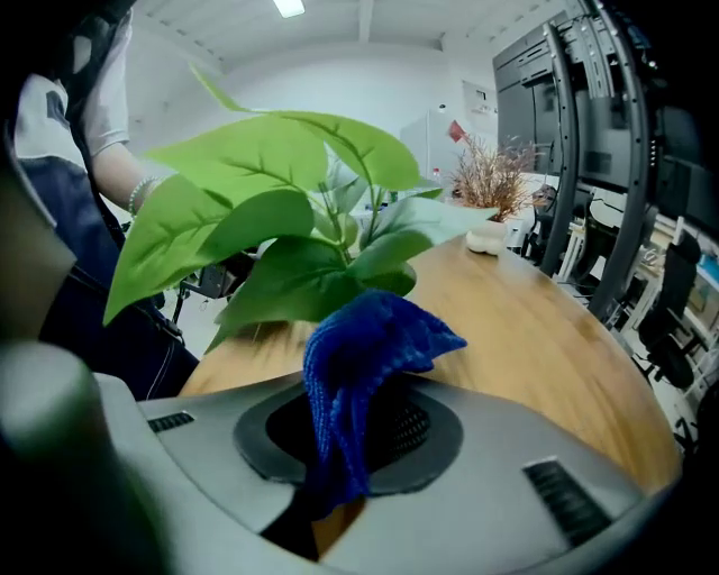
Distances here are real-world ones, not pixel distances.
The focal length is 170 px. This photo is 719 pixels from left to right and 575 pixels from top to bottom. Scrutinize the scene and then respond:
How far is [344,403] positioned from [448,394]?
0.051m

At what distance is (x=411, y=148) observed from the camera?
1.277 metres

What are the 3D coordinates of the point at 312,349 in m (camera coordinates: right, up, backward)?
(-0.021, -0.030, -0.075)

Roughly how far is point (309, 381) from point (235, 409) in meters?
0.035

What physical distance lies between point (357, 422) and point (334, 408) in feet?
0.046

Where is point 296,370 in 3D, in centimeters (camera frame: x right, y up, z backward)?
(-6.3, -8.5, -15.6)

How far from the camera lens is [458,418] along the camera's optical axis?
4.9cm

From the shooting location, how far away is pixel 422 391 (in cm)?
7.1

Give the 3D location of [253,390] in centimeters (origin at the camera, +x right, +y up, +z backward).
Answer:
(-4.9, -4.8, -6.4)

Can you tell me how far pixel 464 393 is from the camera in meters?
0.064

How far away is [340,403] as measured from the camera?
7.6cm

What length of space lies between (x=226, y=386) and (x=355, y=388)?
15.7cm

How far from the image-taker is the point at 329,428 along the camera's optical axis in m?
0.070

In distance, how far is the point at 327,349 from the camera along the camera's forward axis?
0.077 m

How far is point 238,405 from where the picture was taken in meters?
0.052

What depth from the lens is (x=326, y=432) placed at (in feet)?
0.224
